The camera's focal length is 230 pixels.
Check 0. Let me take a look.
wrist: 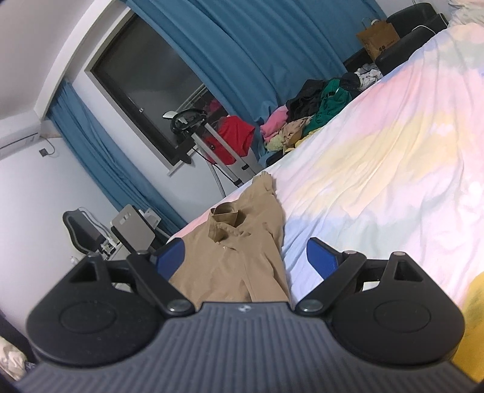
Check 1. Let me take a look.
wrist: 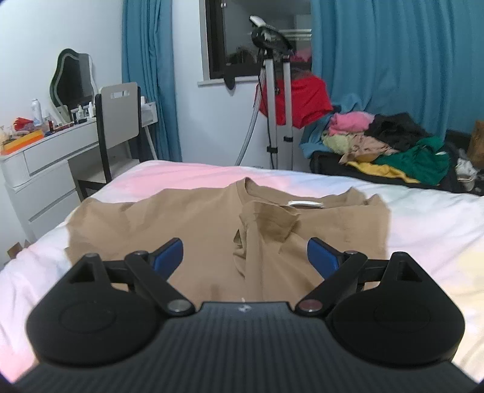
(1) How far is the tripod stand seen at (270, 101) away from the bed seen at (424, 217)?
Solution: approximately 2.4 feet
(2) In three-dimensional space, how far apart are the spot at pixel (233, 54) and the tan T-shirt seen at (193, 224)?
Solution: approximately 5.1 feet
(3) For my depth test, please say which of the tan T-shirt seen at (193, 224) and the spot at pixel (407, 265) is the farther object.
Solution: the tan T-shirt seen at (193, 224)
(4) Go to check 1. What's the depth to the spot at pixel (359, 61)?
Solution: approximately 3.4 feet
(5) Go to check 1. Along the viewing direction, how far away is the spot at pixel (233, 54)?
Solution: approximately 4.8 feet
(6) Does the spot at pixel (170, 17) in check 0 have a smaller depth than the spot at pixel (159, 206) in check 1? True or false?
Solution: false
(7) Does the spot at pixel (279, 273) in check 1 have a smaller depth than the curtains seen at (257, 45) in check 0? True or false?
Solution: true
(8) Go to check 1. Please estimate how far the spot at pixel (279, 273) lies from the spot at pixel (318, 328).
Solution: approximately 0.6 feet
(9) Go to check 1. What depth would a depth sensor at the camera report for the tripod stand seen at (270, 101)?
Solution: approximately 2.9 feet
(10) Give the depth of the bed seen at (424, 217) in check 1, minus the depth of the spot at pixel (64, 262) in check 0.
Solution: -3.1 feet
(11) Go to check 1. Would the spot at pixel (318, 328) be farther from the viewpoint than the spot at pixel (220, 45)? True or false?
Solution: false
